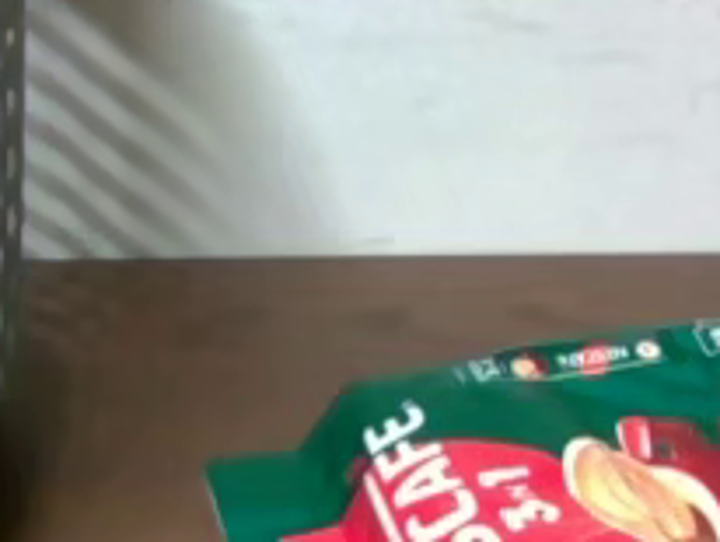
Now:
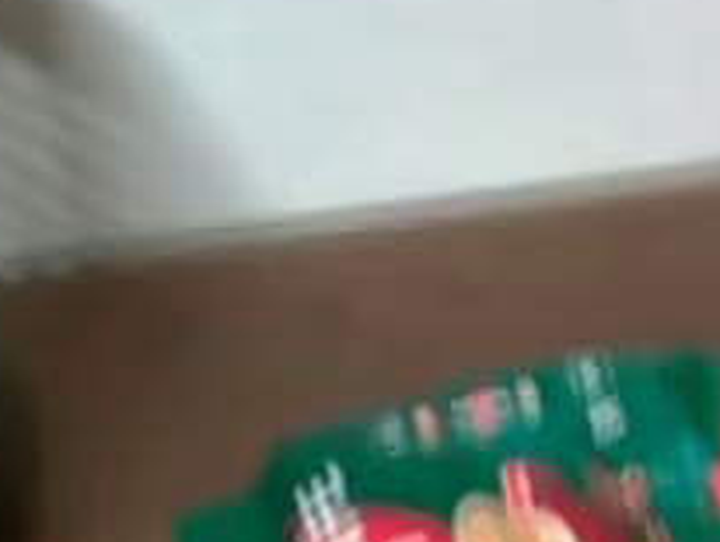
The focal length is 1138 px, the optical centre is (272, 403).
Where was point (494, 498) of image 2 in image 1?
[610, 446]
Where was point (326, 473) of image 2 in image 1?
[404, 415]
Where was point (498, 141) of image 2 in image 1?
[594, 188]
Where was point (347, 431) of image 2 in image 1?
[431, 378]
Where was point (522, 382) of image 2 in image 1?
[643, 344]
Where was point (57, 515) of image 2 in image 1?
[74, 471]
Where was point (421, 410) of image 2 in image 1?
[521, 362]
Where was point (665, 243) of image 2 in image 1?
out of view
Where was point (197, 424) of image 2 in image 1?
[245, 407]
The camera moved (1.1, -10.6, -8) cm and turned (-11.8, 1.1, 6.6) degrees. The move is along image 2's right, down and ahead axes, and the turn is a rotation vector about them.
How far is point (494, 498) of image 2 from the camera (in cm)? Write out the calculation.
Same point in image 1: (610, 446)
Lens distortion: small
Corrected for the turn = (610, 446) rotated by (11.8, -1.1, -6.6) degrees = (581, 172)
Disparity in y = 172 - 498 = -326 px
Pixels from centre = 172 - 403 = -231 px
Depth = (focal length * move down - pixels from centre * move ahead) / disparity = (1138 * (-10.6) - (-231) * (-8)) / (-326) = (-12062.8 - 1848) / (-326) = -13910.8 / (-326) = 42.7 cm
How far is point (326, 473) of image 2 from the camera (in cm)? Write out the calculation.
Same point in image 1: (404, 415)
Lens distortion: small
Corrected for the turn = (404, 415) rotated by (11.8, -1.1, -6.6) degrees = (371, 164)
Disparity in y = 164 - 473 = -309 px
Pixels from centre = 164 - 403 = -239 px
Depth = (focal length * move down - pixels from centre * move ahead) / disparity = (1138 * (-10.6) - (-239) * (-8)) / (-309) = (-12062.8 - 1912) / (-309) = -13974.8 / (-309) = 45.2 cm
